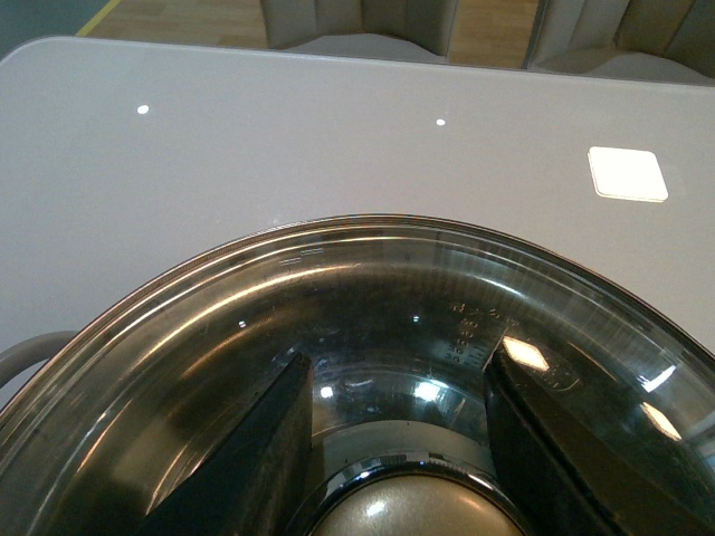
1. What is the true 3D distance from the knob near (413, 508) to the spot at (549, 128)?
The distance is about 44.5 cm.
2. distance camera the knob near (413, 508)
Roughly 7.2 cm.
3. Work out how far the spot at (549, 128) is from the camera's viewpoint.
Looks like 43.6 cm.
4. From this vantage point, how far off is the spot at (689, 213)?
About 36.9 cm from the camera.
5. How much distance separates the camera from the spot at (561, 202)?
Estimated at 38.0 cm.
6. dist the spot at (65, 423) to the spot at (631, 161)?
Roughly 46.3 cm.
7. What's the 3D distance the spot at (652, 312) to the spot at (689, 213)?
My estimate is 27.7 cm.
